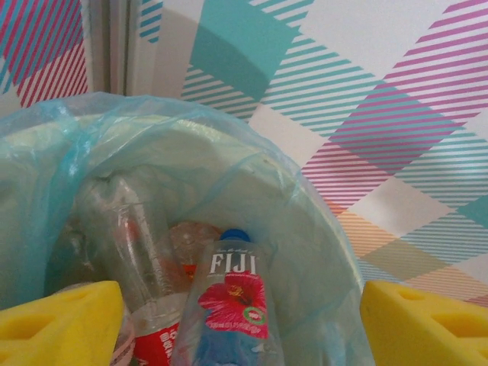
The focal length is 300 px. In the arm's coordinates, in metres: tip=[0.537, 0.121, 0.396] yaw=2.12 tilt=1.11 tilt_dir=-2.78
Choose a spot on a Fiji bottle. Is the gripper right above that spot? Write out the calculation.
Fiji bottle: pixel (229, 304)
Spot straight below the gripper: (165, 351)
Gap right in the picture ~ 0.023 m
Gap up in the picture ~ 0.018 m
Picture right, in the arm's axes = (cos(yaw), sin(yaw)) = (cos(2.12), sin(2.12)) = (-0.522, 0.853)
Picture up, in the arm's axes = (-sin(yaw), cos(yaw)) = (-0.853, -0.522)
Move = gap right * picture right + gap up * picture up = 0.023 * (-0.522, 0.853) + 0.018 * (-0.853, -0.522) = (-0.027, 0.010) m
Goal = tip + move = (0.537, 0.121) + (-0.027, 0.010) = (0.510, 0.131) m
Distance to move = sqrt((-0.027)**2 + 0.010**2) = 0.029 m
Lined up (within 0.02 m)? 0.029 >= 0.02, so no
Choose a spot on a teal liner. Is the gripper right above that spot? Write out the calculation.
Teal liner: pixel (46, 153)
Spot straight below the gripper: (165, 351)
Gap right in the picture ~ -0.098 m
Gap up in the picture ~ 0.097 m
Picture right, in the arm's axes = (cos(yaw), sin(yaw)) = (cos(2.12), sin(2.12)) = (-0.522, 0.853)
Picture up, in the arm's axes = (-sin(yaw), cos(yaw)) = (-0.853, -0.522)
Move = gap right * picture right + gap up * picture up = -0.098 * (-0.522, 0.853) + 0.097 * (-0.853, -0.522) = (-0.032, -0.134) m
Goal = tip + move = (0.537, 0.121) + (-0.032, -0.134) = (0.505, -0.013) m
Distance to move = sqrt((-0.032)**2 + (-0.134)**2) = 0.138 m
Lined up (within 0.02 m)? 0.138 >= 0.02, so no
